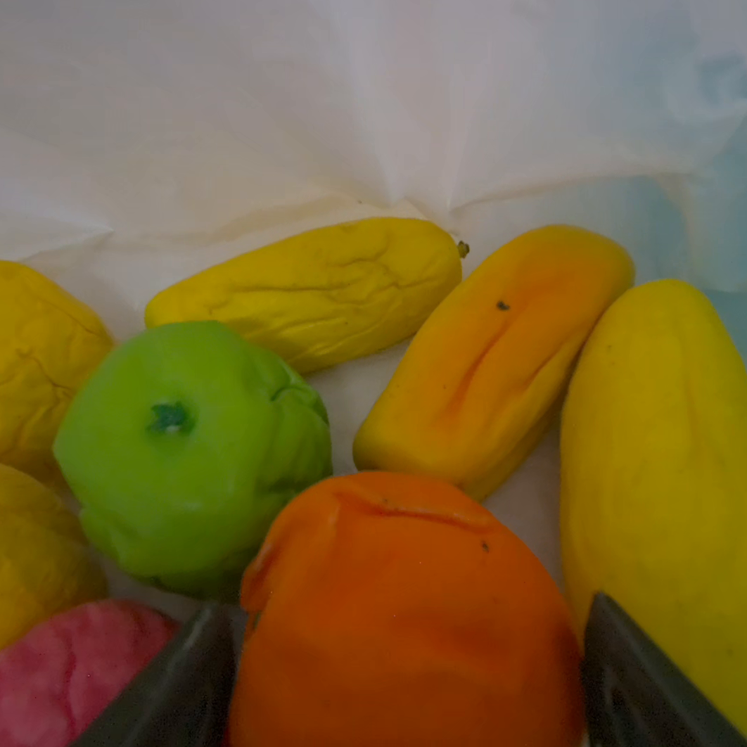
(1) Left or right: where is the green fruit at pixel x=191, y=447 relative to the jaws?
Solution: left
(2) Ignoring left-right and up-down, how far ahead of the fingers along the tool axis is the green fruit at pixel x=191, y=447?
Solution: roughly 1.0 inches
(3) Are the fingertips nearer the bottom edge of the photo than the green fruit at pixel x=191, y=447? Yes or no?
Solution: yes
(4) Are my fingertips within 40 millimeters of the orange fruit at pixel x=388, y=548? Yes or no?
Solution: yes
